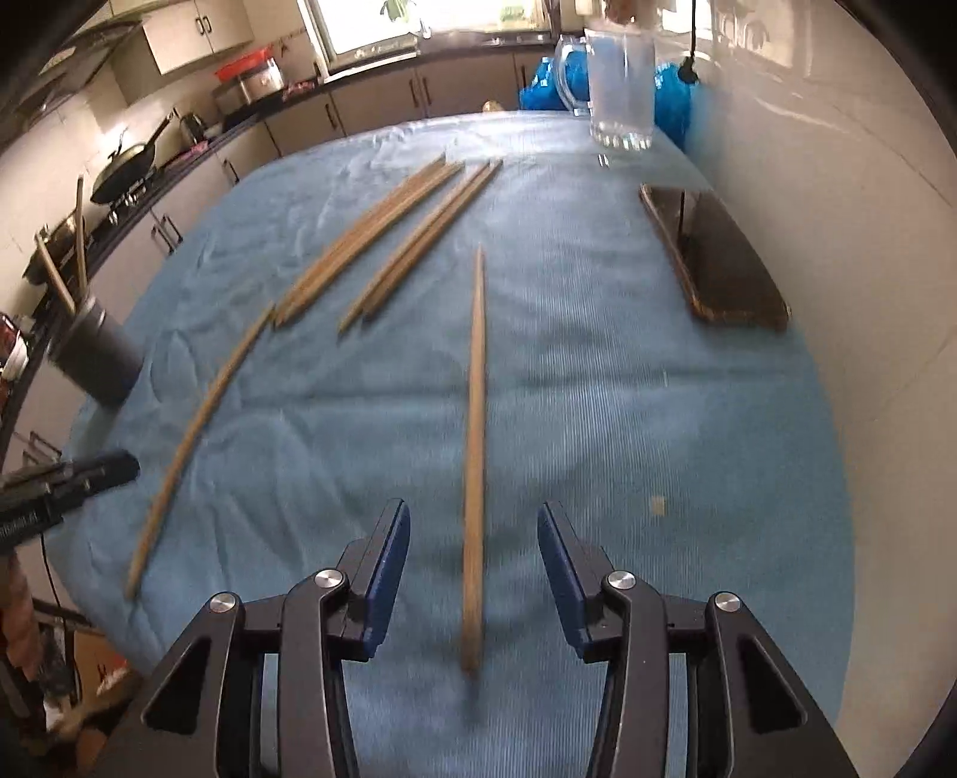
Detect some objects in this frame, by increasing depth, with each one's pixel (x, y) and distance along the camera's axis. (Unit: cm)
- wooden chopstick: [472, 626]; 12.5 cm
- wooden chopstick: [357, 307]; 22.0 cm
- wooden chopstick: [396, 274]; 23.0 cm
- wooden chopstick: [306, 293]; 23.4 cm
- wooden chopstick: [412, 182]; 30.3 cm

